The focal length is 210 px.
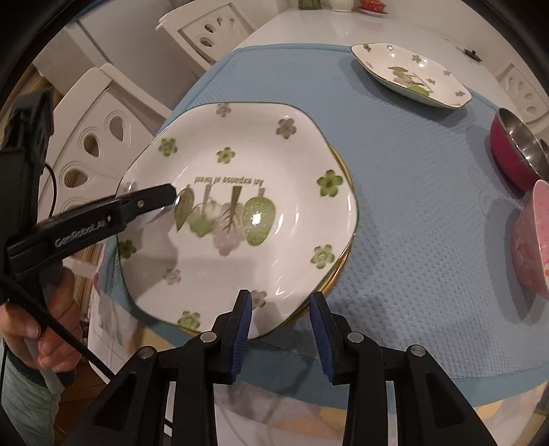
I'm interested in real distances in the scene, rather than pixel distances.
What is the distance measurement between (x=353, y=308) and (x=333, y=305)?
0.02 meters

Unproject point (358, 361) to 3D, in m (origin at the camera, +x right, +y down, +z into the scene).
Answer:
(0.029, 0.042, 0.063)

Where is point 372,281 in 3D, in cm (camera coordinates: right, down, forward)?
(7.5, 3.0, 15.1)

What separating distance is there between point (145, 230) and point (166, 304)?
6.8 cm

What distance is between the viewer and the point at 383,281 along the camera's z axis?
0.15 metres

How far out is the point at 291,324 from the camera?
0.15m

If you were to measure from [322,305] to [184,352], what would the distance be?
0.07 m

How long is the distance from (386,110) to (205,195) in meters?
0.23

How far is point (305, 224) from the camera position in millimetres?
146

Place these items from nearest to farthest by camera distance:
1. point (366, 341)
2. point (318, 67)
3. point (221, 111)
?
point (366, 341)
point (221, 111)
point (318, 67)

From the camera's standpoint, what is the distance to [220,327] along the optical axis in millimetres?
87

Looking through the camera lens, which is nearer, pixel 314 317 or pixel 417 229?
pixel 314 317

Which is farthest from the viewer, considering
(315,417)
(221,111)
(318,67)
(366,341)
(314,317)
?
(318,67)

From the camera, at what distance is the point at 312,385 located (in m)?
0.14

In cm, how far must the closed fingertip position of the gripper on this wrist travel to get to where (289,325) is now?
3.6

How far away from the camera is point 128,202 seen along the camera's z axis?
107 millimetres

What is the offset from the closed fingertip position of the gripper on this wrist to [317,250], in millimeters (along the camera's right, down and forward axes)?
(25, -32, 4)

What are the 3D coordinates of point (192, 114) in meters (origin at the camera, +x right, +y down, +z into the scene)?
(-0.078, -0.120, 0.159)

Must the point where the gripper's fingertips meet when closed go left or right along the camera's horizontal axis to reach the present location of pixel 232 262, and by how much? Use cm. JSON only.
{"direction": "left", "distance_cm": 3.5}

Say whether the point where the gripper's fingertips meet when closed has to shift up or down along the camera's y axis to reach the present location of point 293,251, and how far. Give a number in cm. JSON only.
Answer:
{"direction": "up", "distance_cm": 3.1}

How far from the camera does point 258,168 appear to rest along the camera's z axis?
169 mm

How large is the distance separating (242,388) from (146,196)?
0.571 ft

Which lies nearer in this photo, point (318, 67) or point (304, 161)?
point (304, 161)

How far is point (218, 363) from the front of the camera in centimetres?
6.7

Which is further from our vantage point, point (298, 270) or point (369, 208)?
point (369, 208)

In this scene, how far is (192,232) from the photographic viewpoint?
0.570 feet

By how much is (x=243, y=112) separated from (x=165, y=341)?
221mm
